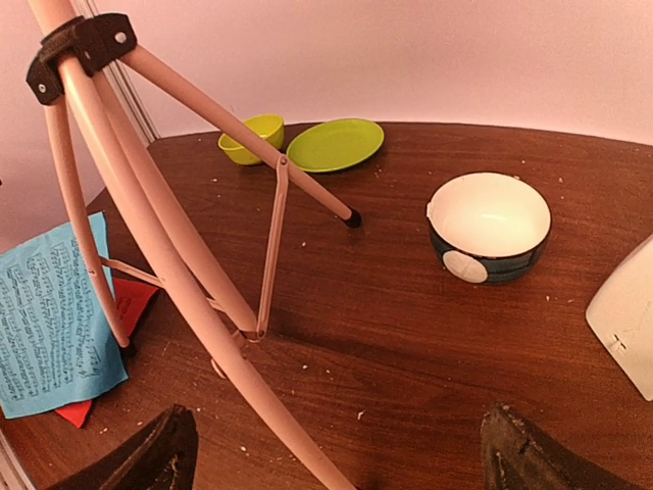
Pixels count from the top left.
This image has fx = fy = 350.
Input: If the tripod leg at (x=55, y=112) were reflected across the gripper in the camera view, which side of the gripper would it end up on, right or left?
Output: Right
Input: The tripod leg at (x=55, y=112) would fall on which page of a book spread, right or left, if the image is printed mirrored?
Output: Right
